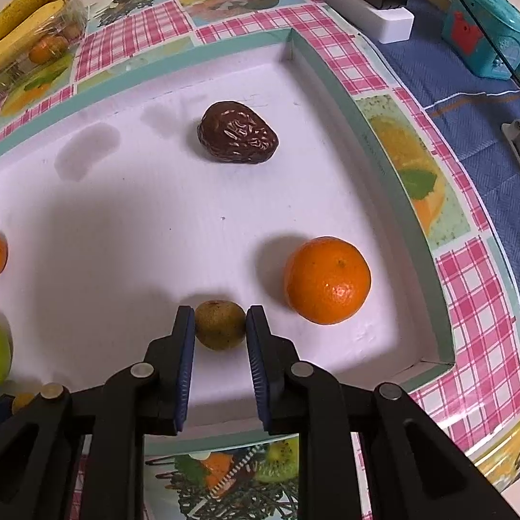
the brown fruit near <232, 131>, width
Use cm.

~4.3 centimeters.

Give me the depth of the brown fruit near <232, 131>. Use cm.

~14.7 centimeters.

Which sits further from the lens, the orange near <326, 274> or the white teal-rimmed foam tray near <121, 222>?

The white teal-rimmed foam tray.

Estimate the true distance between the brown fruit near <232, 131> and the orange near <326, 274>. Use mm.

~86 millimeters.

